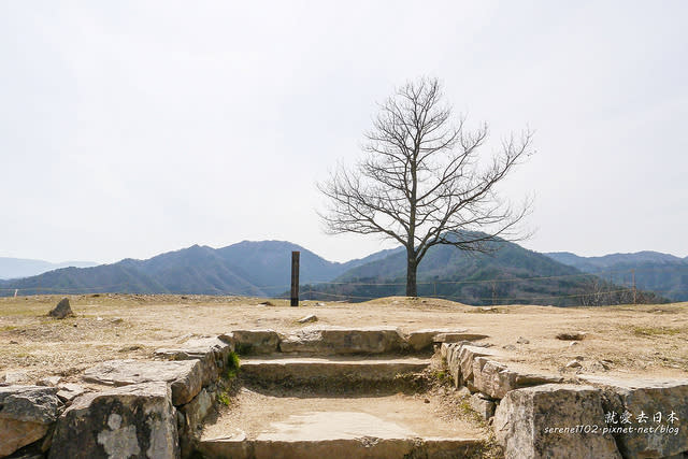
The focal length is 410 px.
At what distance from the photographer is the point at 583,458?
9.08 feet

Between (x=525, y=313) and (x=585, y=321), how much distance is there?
2.97 m

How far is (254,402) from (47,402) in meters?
1.87

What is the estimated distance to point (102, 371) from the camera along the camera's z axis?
3.35 metres

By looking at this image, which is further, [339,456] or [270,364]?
[270,364]

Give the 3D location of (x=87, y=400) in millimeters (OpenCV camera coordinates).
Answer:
(-1757, 1172, 2832)

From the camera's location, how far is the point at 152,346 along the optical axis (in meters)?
4.40

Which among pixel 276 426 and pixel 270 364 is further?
pixel 270 364

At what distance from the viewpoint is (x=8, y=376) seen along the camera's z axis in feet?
10.2

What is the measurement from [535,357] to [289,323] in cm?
370

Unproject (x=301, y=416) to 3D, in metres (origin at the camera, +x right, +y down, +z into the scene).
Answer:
(-0.39, 1.72, 3.80)

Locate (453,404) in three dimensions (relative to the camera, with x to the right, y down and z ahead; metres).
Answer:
(1.06, 1.70, 4.02)

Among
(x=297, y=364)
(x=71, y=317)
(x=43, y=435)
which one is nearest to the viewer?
(x=43, y=435)

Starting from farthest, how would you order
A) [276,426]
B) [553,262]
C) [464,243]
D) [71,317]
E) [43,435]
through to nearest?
1. [553,262]
2. [464,243]
3. [71,317]
4. [276,426]
5. [43,435]

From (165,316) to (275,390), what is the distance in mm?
4180

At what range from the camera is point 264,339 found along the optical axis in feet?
17.1

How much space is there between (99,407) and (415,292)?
14751mm

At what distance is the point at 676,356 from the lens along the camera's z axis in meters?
4.01

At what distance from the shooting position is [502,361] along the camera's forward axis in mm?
3707

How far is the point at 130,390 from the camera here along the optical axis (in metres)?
2.91

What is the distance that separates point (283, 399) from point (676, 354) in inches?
156

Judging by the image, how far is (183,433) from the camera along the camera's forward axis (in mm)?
3129
